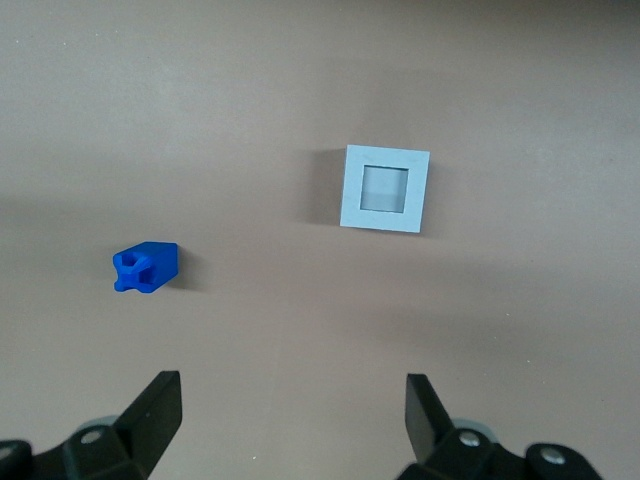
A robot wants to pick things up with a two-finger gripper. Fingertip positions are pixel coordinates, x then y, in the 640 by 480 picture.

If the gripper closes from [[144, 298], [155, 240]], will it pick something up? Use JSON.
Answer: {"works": true}

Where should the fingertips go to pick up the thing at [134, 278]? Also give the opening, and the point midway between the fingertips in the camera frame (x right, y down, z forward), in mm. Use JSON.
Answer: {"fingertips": [[138, 301], [149, 237]], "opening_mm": 83, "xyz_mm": [-220, 36, 466]}

